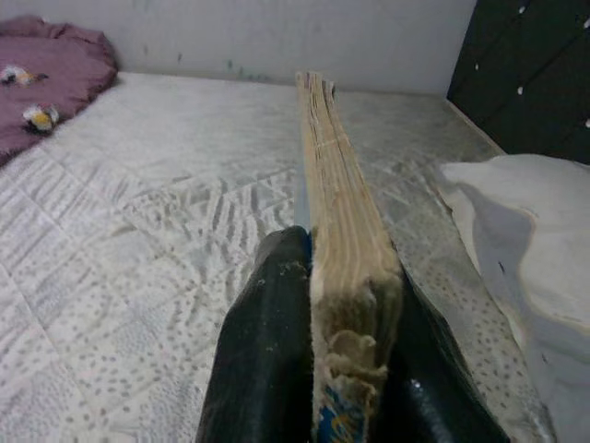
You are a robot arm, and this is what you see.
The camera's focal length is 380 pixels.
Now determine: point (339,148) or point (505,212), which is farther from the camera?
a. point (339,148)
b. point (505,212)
b. point (505,212)

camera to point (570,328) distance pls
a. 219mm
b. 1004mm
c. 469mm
c. 469mm

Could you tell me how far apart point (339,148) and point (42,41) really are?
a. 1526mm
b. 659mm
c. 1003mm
a. 1526mm

